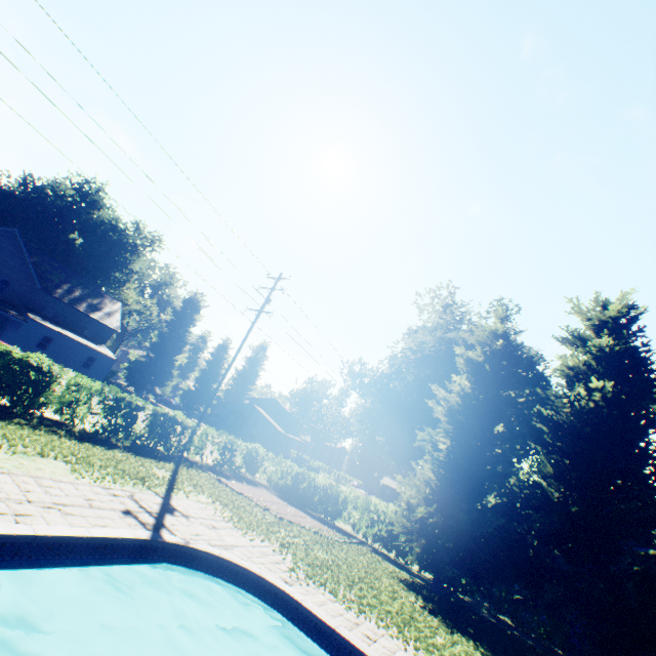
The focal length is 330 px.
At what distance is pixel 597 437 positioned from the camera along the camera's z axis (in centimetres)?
1171

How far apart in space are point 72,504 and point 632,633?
1603cm

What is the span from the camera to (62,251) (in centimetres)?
4638

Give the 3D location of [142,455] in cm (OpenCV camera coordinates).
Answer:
(-699, 482, 1239)

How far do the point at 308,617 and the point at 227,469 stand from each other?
1362 centimetres

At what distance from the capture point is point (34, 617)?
489 centimetres

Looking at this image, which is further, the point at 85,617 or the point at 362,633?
the point at 362,633

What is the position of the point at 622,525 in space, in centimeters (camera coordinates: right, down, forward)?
(967, 648, 1077)

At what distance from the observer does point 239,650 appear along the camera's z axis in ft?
21.0

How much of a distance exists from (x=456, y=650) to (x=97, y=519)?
8535 mm

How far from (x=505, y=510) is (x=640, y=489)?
4445mm

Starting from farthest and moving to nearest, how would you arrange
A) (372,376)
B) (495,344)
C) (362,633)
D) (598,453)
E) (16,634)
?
(372,376)
(495,344)
(598,453)
(362,633)
(16,634)

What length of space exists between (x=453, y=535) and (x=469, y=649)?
13.1 feet

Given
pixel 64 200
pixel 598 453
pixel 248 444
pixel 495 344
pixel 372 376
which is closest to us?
pixel 598 453

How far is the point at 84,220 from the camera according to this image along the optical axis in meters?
52.7

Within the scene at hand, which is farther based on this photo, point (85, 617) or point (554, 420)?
point (554, 420)

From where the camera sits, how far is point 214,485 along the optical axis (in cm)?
1305

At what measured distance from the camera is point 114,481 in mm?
8359

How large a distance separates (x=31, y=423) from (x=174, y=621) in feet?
24.8

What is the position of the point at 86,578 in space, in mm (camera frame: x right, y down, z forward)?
(-3993, 4146, 5426)

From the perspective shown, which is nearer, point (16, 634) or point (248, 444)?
point (16, 634)

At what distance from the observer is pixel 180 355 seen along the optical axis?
4359cm

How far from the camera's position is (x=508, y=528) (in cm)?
1227
